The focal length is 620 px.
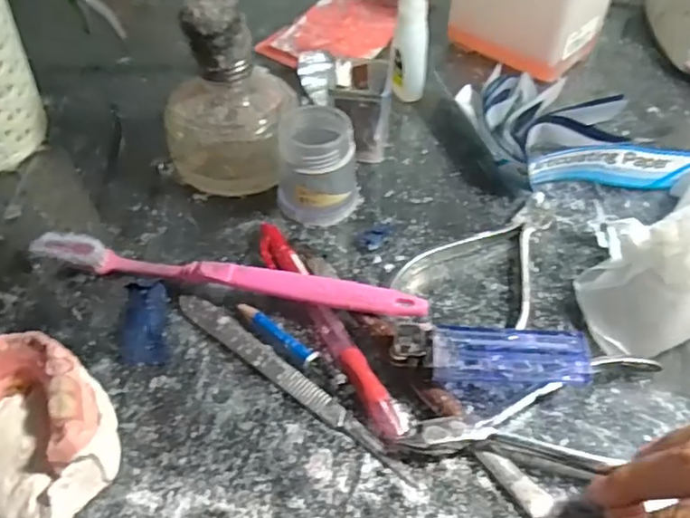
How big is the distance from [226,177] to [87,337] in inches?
4.32

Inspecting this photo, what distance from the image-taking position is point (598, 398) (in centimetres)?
26.9

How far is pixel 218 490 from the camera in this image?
0.795 feet

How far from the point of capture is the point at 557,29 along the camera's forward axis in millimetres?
392

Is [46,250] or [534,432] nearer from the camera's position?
[534,432]

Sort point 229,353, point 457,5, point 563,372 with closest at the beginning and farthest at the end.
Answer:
point 563,372 < point 229,353 < point 457,5

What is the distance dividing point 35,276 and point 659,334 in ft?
0.998

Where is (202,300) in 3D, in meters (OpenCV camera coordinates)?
(-0.070, 0.020, 0.302)

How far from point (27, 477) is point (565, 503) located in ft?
0.667

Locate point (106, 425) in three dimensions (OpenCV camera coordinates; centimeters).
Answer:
(-9.7, 6.8, 25.1)

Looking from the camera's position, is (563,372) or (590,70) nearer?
(563,372)

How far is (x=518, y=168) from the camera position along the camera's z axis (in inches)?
13.32

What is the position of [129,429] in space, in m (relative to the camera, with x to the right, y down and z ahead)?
(-0.090, 0.072, 0.259)

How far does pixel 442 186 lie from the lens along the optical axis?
1.176ft

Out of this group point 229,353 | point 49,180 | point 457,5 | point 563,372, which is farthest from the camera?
point 457,5

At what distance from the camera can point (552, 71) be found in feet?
1.352

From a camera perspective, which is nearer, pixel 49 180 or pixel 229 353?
pixel 229 353

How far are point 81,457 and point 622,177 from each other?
0.310 m

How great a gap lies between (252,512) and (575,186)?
0.821ft

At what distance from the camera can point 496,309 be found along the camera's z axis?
30.0 cm

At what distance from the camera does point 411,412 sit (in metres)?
0.264

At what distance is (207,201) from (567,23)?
0.255 meters

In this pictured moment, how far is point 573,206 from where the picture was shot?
1.136ft
